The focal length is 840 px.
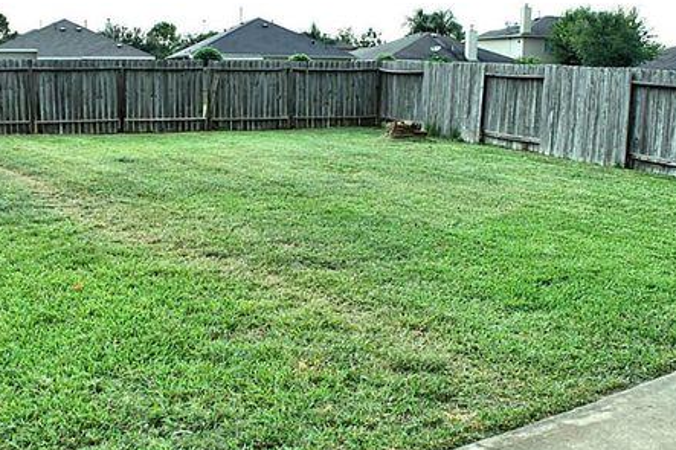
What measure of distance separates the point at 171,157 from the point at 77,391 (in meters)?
8.35

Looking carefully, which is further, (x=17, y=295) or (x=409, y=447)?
(x=17, y=295)

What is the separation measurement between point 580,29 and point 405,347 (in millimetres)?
40970

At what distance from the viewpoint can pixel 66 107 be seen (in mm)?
15620

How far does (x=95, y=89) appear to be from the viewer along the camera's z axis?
15823 millimetres

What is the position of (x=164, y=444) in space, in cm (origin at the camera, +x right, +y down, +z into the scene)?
(-65, 82, 312)

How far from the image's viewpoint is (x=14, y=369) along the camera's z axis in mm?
3770

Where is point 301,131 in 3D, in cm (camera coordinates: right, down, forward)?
(-73, -186, 1663)

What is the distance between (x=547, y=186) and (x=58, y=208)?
546 cm

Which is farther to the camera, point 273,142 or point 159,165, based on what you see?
point 273,142

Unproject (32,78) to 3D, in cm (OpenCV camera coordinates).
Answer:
(-566, -271, 1536)

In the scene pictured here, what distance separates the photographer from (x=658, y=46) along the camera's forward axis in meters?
44.1

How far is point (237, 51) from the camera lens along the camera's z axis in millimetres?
38797

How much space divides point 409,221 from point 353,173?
319cm

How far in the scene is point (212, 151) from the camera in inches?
493

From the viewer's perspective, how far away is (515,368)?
401 centimetres

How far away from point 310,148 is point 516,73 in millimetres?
3838

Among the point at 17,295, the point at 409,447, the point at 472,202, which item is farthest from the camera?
the point at 472,202

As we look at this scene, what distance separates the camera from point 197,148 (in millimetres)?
12967

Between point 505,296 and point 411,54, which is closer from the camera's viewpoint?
point 505,296

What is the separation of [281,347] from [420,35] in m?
44.2

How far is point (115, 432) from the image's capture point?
322 cm

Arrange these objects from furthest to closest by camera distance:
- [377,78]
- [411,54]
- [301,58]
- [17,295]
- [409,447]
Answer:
[411,54], [301,58], [377,78], [17,295], [409,447]
